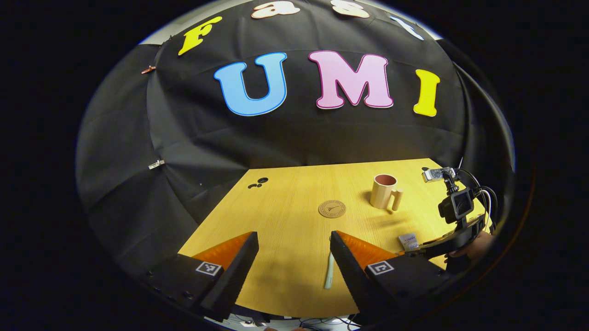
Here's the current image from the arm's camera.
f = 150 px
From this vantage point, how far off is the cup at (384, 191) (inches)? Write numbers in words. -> fourteen inches
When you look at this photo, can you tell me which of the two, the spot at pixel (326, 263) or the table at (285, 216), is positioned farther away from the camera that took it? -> the table at (285, 216)
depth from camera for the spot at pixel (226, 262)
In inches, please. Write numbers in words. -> three inches
